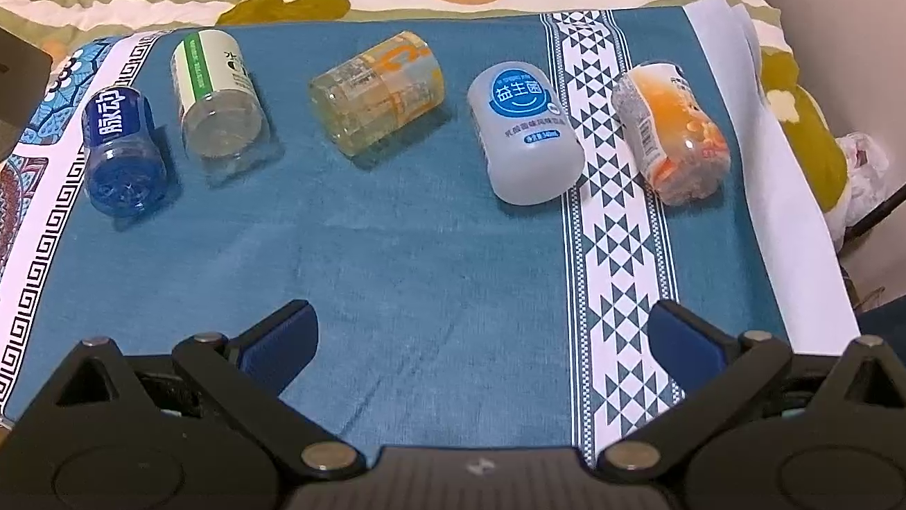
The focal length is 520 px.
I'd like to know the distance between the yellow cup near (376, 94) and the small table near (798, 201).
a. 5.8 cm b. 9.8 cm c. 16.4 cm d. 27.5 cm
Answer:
d. 27.5 cm
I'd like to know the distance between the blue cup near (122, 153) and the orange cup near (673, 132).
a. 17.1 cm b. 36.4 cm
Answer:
b. 36.4 cm
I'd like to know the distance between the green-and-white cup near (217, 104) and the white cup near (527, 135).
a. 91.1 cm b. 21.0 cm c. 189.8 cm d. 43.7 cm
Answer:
b. 21.0 cm
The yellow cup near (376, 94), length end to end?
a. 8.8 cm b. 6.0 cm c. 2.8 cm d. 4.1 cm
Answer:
a. 8.8 cm
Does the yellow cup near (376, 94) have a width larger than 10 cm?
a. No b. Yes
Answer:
a. No
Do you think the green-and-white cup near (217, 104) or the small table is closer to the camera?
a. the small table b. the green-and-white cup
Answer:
a. the small table
